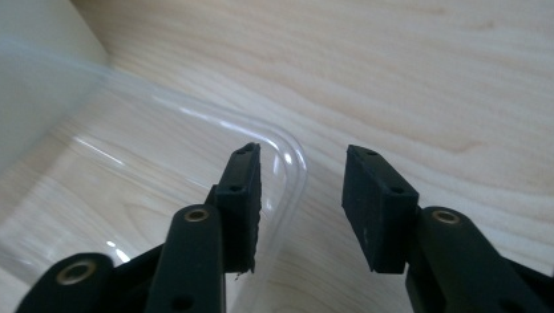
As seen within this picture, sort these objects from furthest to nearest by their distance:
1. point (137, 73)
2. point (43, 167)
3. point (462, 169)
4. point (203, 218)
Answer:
point (137, 73) → point (43, 167) → point (462, 169) → point (203, 218)

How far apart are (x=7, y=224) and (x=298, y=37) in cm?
21.4

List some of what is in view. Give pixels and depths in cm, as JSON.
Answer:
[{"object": "table", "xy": [424, 77], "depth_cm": 18.3}]

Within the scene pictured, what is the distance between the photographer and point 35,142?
7.22 inches

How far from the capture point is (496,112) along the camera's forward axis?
16.8 centimetres

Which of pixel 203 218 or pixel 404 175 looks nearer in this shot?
pixel 203 218

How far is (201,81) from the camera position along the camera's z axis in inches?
7.75

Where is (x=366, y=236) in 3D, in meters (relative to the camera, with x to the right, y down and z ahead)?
(0.026, 0.024, 0.085)

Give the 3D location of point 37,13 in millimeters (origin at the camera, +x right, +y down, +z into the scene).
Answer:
(-131, -78, 156)

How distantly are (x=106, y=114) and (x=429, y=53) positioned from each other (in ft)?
0.717

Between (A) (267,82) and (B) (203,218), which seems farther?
(A) (267,82)

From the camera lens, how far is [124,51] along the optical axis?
0.709 ft

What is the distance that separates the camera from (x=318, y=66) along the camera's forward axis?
0.194 metres

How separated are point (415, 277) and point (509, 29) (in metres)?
0.210

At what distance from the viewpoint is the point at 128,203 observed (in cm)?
16.1

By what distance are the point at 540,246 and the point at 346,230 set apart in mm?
89

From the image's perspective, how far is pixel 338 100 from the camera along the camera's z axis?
0.181 m

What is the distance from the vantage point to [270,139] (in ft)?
0.566
